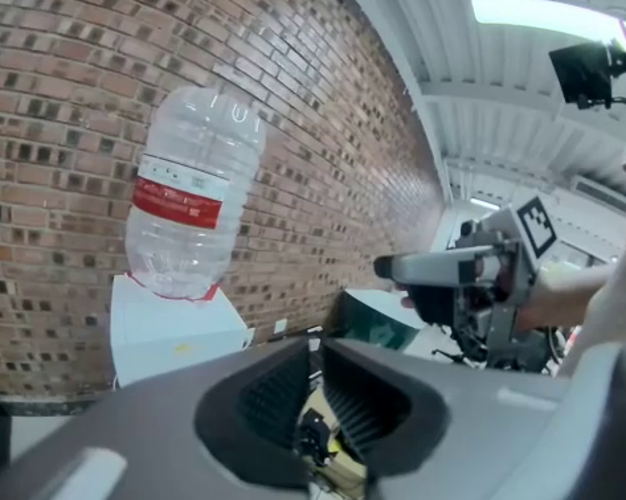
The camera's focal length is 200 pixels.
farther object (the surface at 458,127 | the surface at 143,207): surface at 458,127
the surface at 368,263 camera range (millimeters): 1944
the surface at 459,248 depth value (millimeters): 211
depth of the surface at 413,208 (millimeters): 2421
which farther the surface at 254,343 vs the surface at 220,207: surface at 254,343
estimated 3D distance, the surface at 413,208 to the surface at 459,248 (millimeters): 2542
